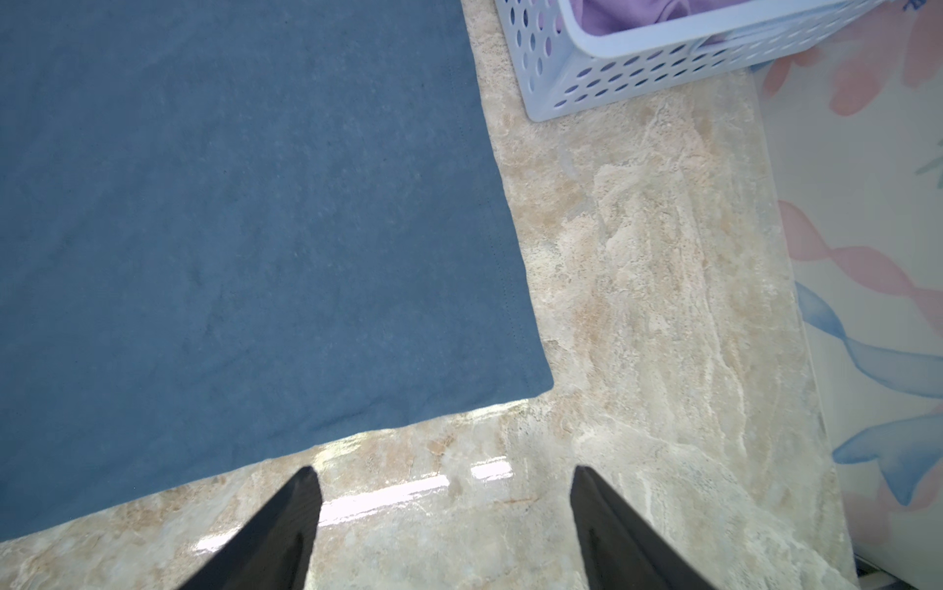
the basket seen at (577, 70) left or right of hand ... right
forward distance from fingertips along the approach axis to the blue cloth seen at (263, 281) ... 0.134m
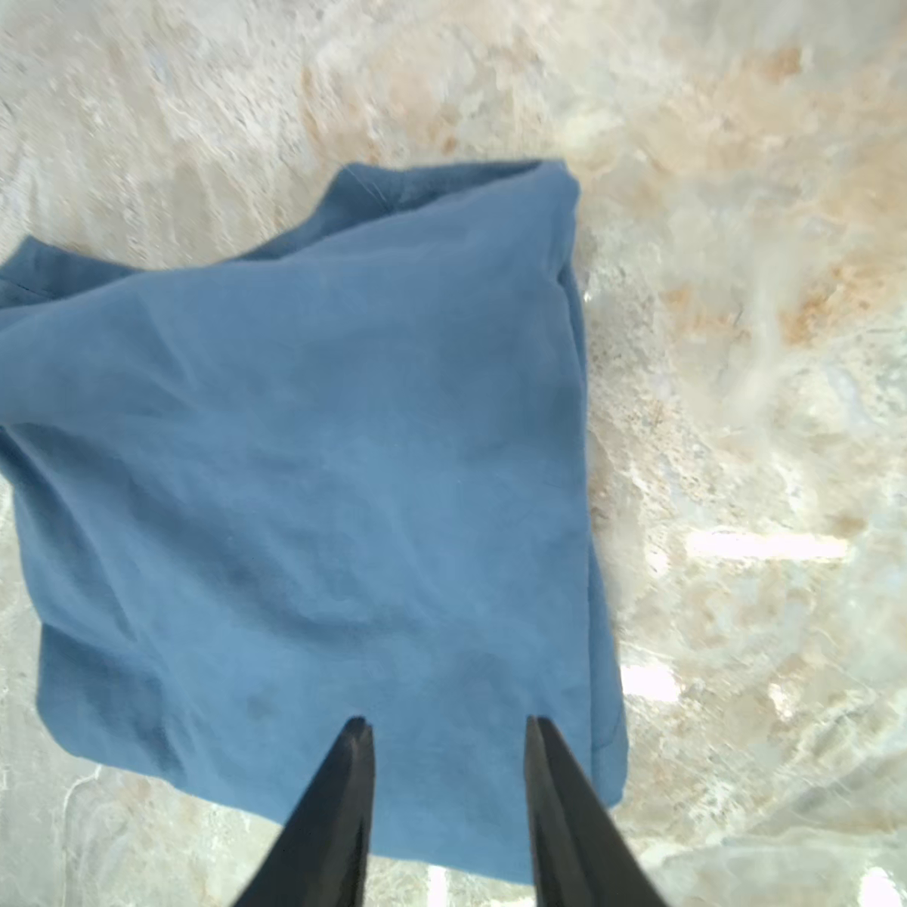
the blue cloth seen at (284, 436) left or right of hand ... left
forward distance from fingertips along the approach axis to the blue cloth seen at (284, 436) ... 0.093m
